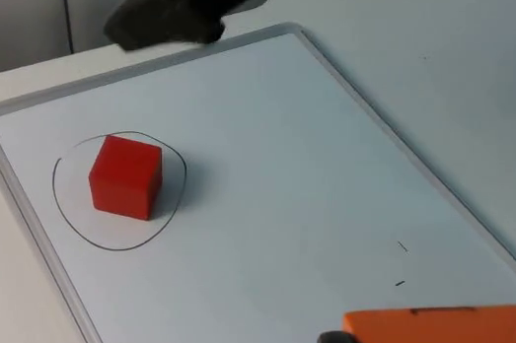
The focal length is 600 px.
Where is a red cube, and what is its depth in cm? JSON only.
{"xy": [125, 174], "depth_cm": 50.9}
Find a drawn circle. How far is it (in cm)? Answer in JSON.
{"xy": [110, 232], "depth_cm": 53.6}
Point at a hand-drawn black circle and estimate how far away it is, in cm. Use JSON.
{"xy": [93, 243], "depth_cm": 52.9}
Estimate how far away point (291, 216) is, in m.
0.575
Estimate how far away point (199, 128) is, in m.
0.625
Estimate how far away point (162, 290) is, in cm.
51.0
